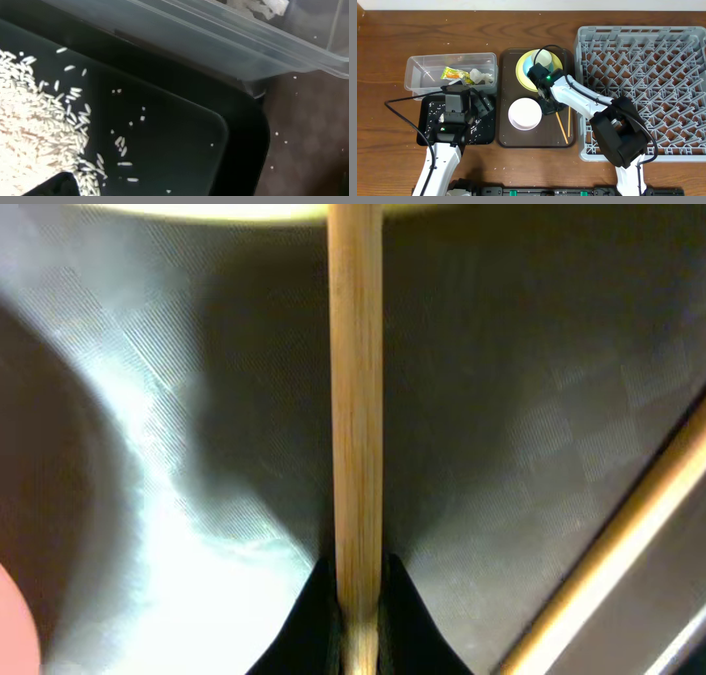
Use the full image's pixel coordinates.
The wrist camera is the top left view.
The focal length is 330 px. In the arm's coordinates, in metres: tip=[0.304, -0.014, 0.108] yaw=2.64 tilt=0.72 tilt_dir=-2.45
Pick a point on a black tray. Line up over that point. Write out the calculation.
Black tray: at (215, 154)
Spot straight below the gripper: (147, 162)
Gap right in the image ≈ 0.043 m
Gap up in the image ≈ 0.005 m
Image right, in the arm's axes = (cos(yaw), sin(yaw)) = (cos(2.64), sin(2.64)) = (-0.877, 0.481)
Image up, in the arm's axes = (-sin(yaw), cos(yaw)) = (-0.481, -0.877)
Move = gap right * image right + gap up * image up = 0.043 * (-0.877, 0.481) + 0.005 * (-0.481, -0.877) = (-0.040, 0.016) m
New position = tip + move = (0.304, -0.014) + (-0.040, 0.016) = (0.264, 0.002) m
Length of the move = sqrt((-0.040)^2 + 0.016^2) = 0.043 m
Lined up before moving (within 0.02 m)? 0.043 >= 0.02, so no
